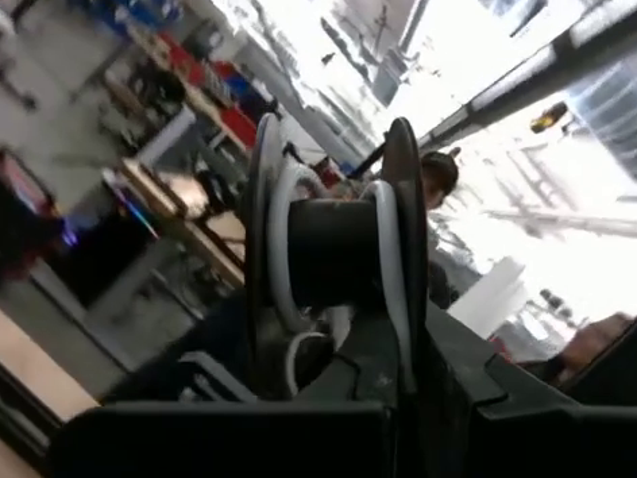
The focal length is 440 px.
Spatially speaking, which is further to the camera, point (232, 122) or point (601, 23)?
point (232, 122)

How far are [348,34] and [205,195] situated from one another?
10.039 feet

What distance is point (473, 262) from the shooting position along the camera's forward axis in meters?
4.653

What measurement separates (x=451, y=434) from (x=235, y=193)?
2.395m

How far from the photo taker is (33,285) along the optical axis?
7.898ft

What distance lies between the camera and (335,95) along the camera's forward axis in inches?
190.35

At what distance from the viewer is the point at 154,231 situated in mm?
2436

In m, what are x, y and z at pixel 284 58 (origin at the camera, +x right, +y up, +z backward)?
(-0.371, 1.998, -4.897)

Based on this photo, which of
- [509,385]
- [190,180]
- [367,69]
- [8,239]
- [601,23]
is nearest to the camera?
[509,385]

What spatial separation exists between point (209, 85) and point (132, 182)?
2.950 meters

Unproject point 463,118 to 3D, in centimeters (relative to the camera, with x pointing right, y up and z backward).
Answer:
(107.3, 89.2, -314.3)

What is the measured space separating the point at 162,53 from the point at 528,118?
12.359ft

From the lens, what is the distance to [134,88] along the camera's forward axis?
4907mm

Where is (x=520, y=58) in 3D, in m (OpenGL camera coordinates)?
(1.024, 0.916, -2.130)

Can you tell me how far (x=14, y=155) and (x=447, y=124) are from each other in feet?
9.486

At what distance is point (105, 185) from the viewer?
2.543 m

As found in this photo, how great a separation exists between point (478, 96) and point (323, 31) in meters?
2.634

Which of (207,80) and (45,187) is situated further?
(207,80)

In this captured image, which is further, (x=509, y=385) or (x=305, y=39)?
(x=305, y=39)

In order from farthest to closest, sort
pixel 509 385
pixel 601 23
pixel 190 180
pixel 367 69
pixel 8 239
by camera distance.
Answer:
pixel 367 69 > pixel 190 180 > pixel 8 239 > pixel 601 23 > pixel 509 385

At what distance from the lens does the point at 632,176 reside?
8.077 feet

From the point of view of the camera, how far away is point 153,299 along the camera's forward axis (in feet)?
10.623

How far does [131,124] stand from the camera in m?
4.940
